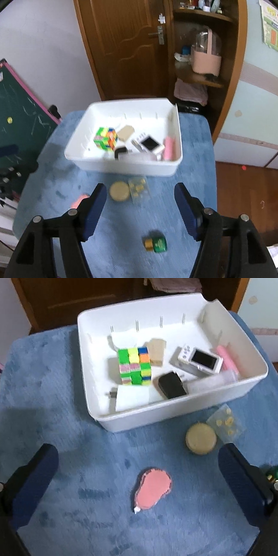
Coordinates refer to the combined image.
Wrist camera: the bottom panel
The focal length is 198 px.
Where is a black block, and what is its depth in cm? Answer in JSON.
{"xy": [171, 385], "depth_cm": 35.2}
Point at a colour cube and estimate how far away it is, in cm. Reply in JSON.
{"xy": [134, 366], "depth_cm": 33.4}
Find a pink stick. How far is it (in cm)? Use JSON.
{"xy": [227, 361], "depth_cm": 37.4}
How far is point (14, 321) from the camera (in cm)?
109.5
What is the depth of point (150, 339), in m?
0.439
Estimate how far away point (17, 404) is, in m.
0.360
